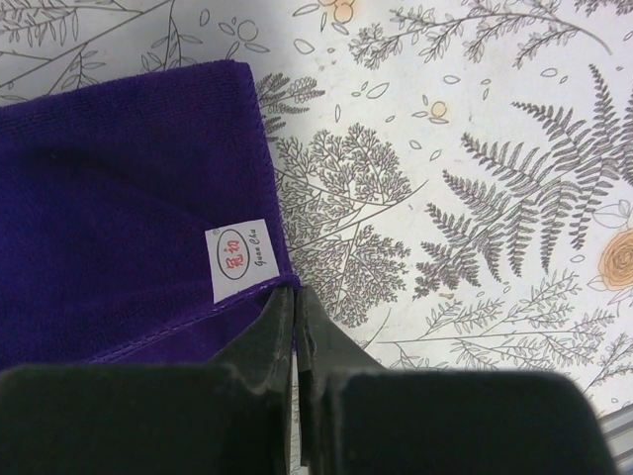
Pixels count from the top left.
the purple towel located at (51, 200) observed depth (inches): 7.0
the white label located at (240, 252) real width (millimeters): 24
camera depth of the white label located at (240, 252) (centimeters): 16.1
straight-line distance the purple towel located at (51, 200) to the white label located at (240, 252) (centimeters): 8.5
